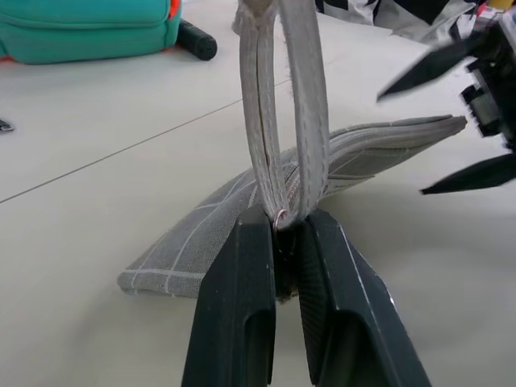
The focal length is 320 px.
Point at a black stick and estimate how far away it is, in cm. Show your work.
Location: (197, 41)
Endpoints: (189, 52), (202, 31)
Apparent size = √((202 − 189)² + (52 − 31)²) = 25 px
True size ≈ 3.5 cm
Depth = focal length × true size ÷ apparent size = 320 × 3.5 ÷ 25 = 44.8 cm
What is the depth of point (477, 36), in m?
0.194
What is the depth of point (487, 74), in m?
0.205
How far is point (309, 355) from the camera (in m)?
0.071
